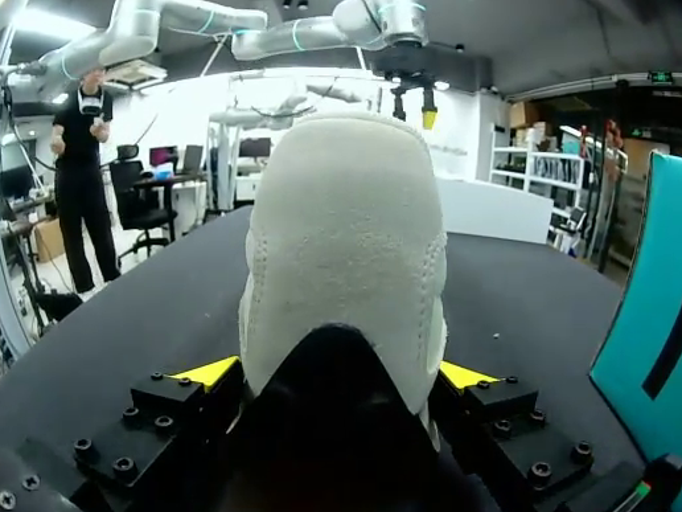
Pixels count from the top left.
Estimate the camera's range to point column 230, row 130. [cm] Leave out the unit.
191.6
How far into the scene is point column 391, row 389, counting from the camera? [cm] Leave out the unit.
6.9
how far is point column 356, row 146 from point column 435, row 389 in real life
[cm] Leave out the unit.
8.9
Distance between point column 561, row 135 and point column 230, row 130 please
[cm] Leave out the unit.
440.0
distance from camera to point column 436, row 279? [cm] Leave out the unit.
7.8
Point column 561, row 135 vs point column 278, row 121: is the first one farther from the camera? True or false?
True.
